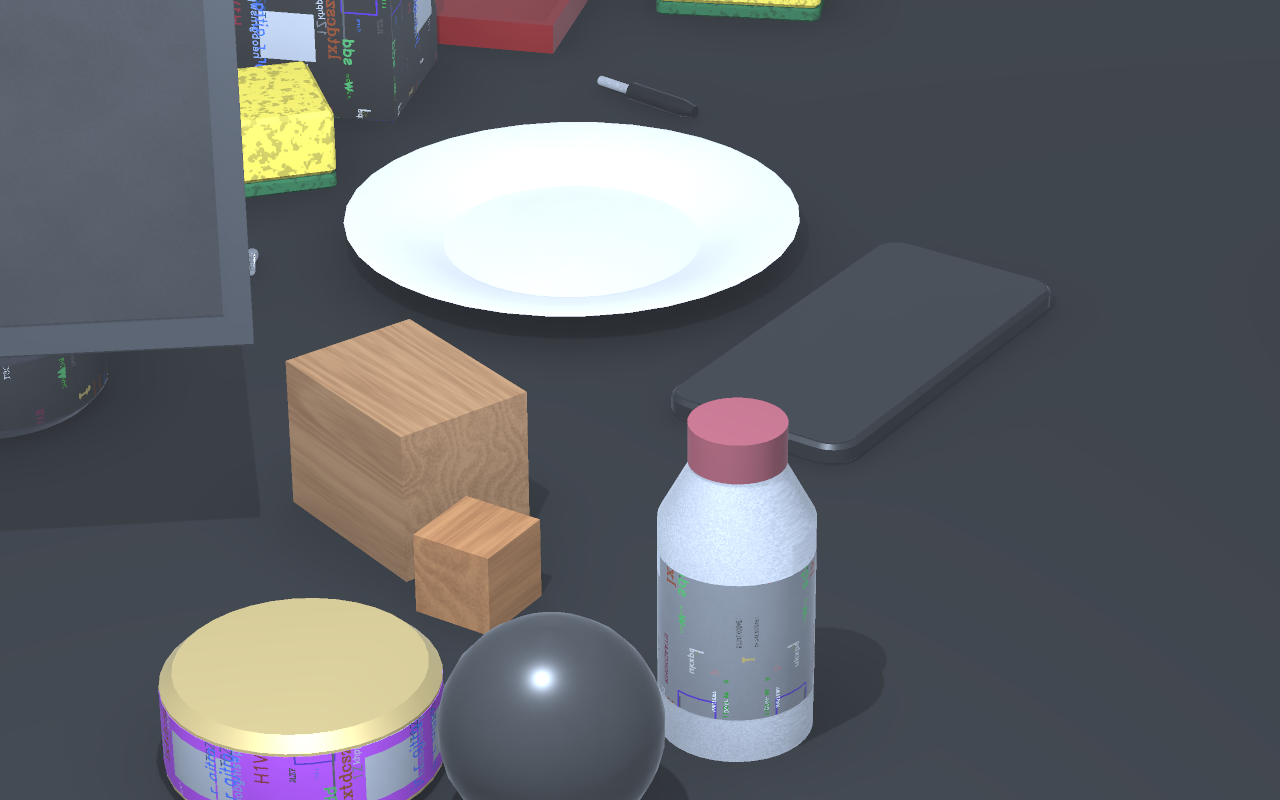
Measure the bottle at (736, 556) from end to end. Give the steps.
Real size ≈ 11.2 cm
Edges: (736, 398), (736, 761)
Apparent size = 761 - 398 = 363 px
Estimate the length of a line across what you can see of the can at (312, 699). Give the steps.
Real size ≈ 8.3 cm
Edges: (159, 699), (440, 699)
Apparent size = 440 - 159 = 281 px
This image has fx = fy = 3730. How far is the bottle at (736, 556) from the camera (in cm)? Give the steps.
Distance = focal length · real size / apparent size = 3730 · 11.2 / 363 = 115.1 cm
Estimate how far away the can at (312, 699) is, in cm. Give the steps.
Distance = focal length · real size / apparent size = 3730 · 8.3 / 281 = 110.2 cm
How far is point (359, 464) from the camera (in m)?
1.229
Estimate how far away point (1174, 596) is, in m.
1.216
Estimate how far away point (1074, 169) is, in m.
1.512
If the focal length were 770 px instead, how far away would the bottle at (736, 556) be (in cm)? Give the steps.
Distance = focal length · real size / apparent size = 770 · 11.2 / 363 = 23.8 cm
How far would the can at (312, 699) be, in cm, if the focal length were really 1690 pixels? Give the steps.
Distance = focal length · real size / apparent size = 1690 · 8.3 / 281 = 49.9 cm
